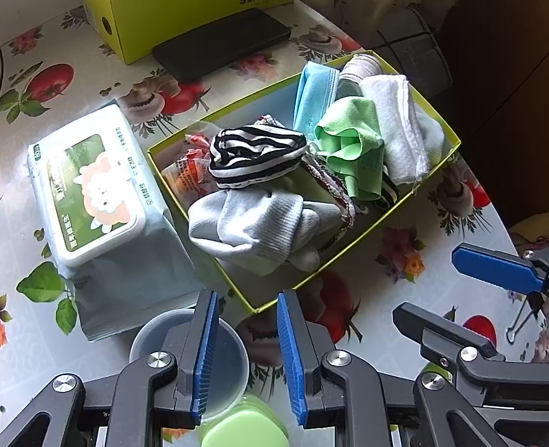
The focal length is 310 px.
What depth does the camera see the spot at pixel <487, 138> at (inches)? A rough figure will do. approximately 31 inches
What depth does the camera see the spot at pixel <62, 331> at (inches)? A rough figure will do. approximately 8 inches
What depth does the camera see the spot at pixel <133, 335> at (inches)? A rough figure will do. approximately 8 inches
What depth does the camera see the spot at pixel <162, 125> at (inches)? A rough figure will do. approximately 11 inches
